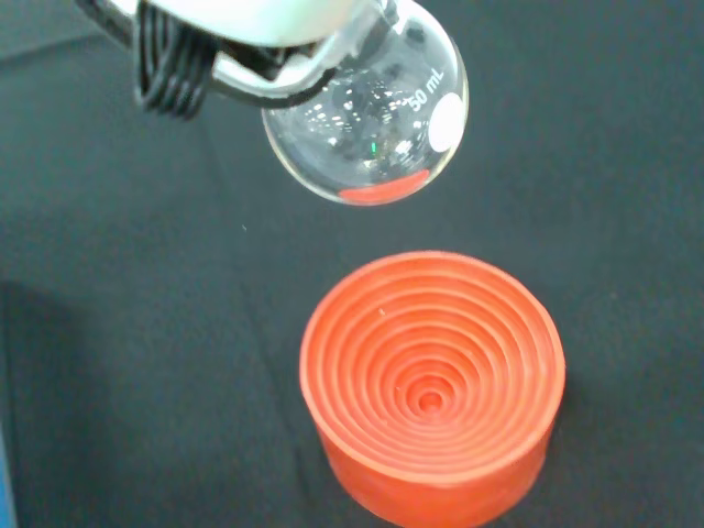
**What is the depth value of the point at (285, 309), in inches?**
13 inches.

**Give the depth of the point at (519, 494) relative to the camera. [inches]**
10 inches.

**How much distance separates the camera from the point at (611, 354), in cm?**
30 centimeters.

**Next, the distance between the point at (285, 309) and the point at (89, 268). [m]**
0.11 meters.

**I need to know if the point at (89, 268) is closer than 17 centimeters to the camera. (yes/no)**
No.

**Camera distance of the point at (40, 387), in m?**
0.31 meters.

